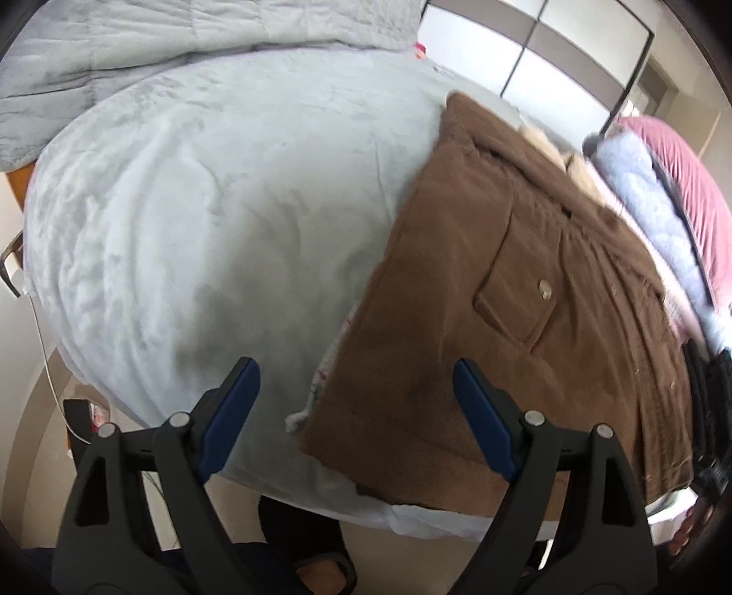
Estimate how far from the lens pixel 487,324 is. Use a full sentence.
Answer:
Looking through the camera, pixel 487,324 is about 14.6 cm away.
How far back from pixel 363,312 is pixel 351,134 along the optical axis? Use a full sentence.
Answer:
Measured from the camera, pixel 351,134 sits behind pixel 363,312 by 15.1 cm.
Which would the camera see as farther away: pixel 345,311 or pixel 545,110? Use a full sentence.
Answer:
For pixel 345,311 versus pixel 545,110, the deeper object is pixel 545,110.
